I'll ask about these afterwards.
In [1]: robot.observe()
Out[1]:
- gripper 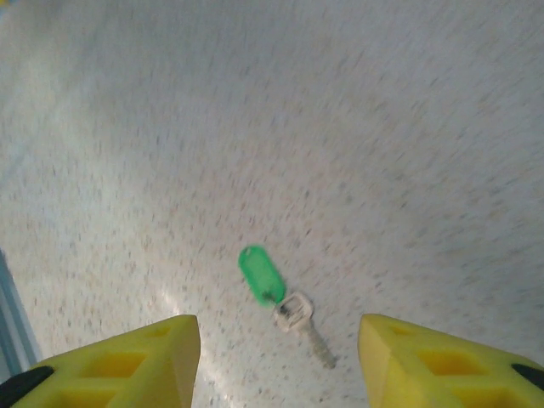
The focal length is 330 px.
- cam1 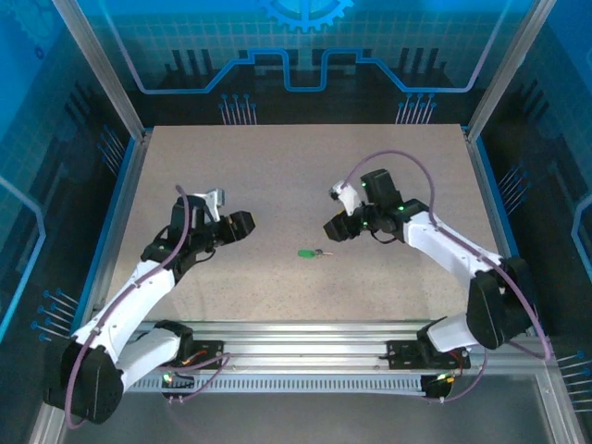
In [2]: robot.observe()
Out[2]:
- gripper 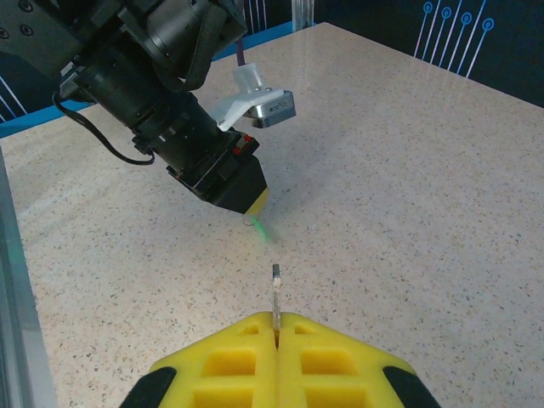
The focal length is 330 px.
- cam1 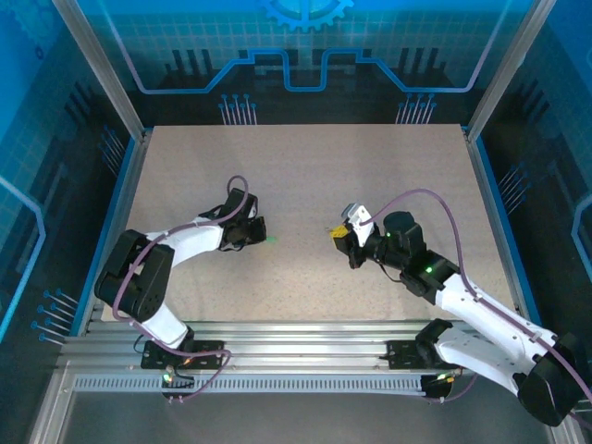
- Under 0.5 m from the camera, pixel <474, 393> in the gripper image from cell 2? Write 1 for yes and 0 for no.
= 1
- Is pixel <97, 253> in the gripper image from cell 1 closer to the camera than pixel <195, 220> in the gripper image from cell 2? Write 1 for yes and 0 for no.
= 1
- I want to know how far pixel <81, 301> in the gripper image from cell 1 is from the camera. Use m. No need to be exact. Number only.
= 0.28
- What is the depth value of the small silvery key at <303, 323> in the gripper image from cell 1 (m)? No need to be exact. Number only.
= 0.23
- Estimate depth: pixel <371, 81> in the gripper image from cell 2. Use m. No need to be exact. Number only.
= 0.58
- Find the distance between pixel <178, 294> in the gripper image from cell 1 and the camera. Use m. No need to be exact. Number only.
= 0.26
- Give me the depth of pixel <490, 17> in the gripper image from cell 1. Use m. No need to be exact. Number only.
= 0.25
